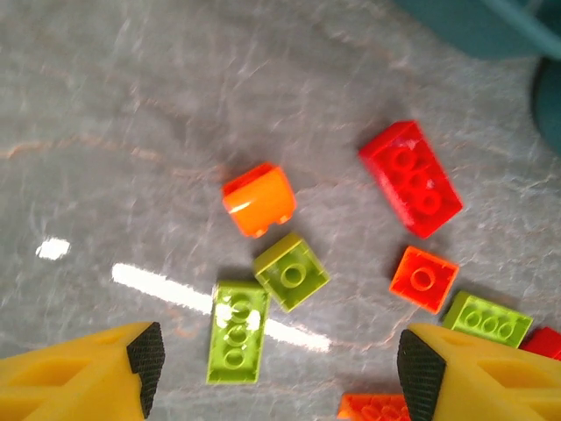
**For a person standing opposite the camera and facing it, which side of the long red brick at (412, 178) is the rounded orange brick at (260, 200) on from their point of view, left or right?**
Right.

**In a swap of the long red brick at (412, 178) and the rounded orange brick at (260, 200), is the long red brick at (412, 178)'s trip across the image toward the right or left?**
Left.

